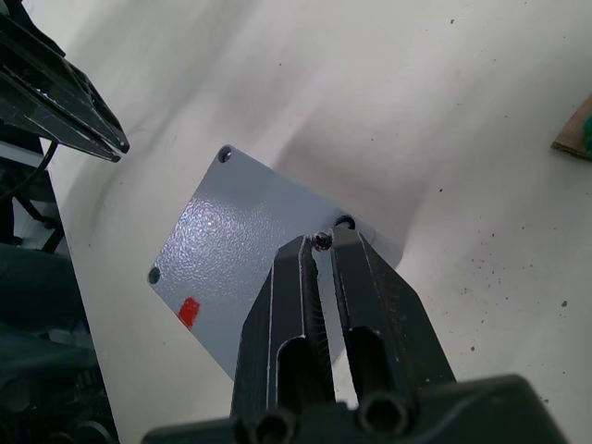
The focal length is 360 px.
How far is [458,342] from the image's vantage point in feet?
0.48

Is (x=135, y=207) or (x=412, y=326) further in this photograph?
(x=135, y=207)

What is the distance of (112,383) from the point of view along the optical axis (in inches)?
8.85

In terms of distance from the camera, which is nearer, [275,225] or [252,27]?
[275,225]

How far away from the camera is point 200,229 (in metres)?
0.15

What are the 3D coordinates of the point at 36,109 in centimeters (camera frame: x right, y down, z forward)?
(-10.3, -4.4, 14.0)

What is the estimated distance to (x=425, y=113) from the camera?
0.597 feet

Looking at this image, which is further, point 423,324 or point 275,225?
point 275,225

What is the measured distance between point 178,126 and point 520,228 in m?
0.23

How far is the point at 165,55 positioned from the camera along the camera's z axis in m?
0.31

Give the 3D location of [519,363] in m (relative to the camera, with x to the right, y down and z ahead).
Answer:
(0.084, 0.054, 0.136)

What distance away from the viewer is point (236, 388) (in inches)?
2.43

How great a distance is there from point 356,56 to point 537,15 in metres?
0.09

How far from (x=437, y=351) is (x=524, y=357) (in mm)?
100

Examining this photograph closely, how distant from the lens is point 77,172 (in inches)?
12.35

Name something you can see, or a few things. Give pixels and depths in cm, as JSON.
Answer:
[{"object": "small screw", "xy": [322, 241], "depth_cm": 12.4}]

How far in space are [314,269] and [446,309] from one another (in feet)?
0.29

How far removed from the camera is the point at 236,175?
0.15 m
